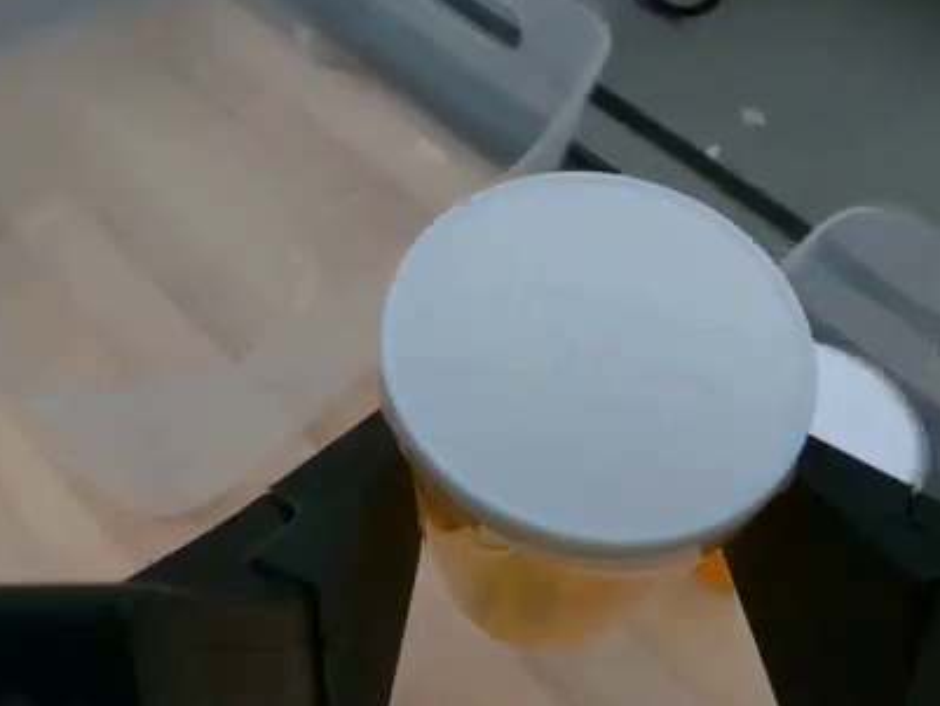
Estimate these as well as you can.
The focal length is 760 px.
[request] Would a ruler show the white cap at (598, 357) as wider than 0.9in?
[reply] Yes.
